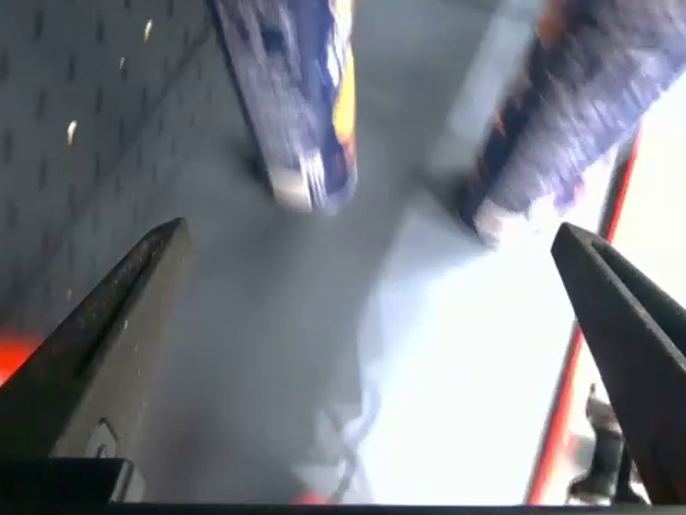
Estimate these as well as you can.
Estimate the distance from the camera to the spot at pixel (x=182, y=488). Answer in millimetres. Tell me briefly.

Close to 262 mm.

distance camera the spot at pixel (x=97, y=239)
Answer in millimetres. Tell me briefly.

Around 291 mm.

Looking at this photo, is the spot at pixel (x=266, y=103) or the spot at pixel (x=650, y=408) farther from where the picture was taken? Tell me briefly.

The spot at pixel (x=266, y=103) is farther.

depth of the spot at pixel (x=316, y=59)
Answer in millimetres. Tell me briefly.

Looks like 204 mm.

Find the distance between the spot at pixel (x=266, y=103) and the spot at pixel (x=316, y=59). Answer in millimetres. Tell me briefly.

Around 35 mm.

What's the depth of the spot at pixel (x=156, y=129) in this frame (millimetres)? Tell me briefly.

The spot at pixel (x=156, y=129) sits about 303 mm away.

